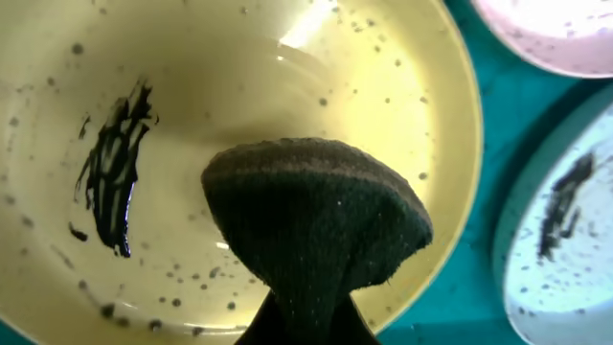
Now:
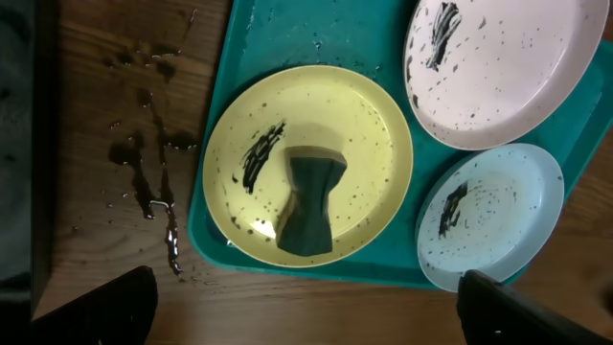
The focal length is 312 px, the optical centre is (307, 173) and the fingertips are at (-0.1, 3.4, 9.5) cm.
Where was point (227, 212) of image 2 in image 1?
[87, 300]
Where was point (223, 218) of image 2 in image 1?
[82, 313]
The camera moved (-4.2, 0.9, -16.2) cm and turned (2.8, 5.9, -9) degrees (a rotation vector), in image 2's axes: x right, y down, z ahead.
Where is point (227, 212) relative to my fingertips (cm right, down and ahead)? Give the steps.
Same point in image 1: (87, 300)
Lens distortion: small
Without the rotation = (87, 300) rotated by (-2.8, -5.9, 9) degrees = (9, 287)
Disparity in x = 9 - 227 = -218 px
Pixels from centre = 9 - 307 = -298 px
Depth = (focal length * move right - pixels from centre * move ahead) / disparity = (312 * (-4.2) - (-298) * (-16.2)) / (-218) = (-1310.4 - 4827.6) / (-218) = -6138 / (-218) = 28.2 cm
Right of the camera = (x - centre x) * depth / focal length = (227 - 307) * 28.2 / 312 = -7.2 cm
Down from the camera = (y - centre y) * depth / focal length = (212 - 173) * 28.2 / 312 = 3.5 cm
Offset = (right, down, depth) - fingertips = (-7.2, 3.5, 28.2) - (-0.1, 3.4, 9.5) = (-7.1, 0.1, 18.7) cm
Would closing now pinch that exact spot? no
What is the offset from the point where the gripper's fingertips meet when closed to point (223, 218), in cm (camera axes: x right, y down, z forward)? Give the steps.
Same point in image 1: (82, 313)
Lens distortion: small
Without the rotation = (82, 313) rotated by (-2.8, -5.9, 9) degrees = (0, 301)
Disparity in x = 0 - 223 = -223 px
Pixels from centre = 0 - 307 = -307 px
Depth = (focal length * move right - pixels from centre * move ahead) / disparity = (312 * (-4.2) - (-307) * (-16.2)) / (-223) = (-1310.4 - 4973.4) / (-223) = -6283.8 / (-223) = 28.2 cm
Right of the camera = (x - centre x) * depth / focal length = (223 - 307) * 28.2 / 312 = -7.6 cm
Down from the camera = (y - centre y) * depth / focal length = (218 - 173) * 28.2 / 312 = 4.1 cm
Offset = (right, down, depth) - fingertips = (-7.6, 4.1, 28.2) - (-0.1, 3.4, 9.5) = (-7.5, 0.7, 18.7) cm
Would closing now pinch that exact spot? no
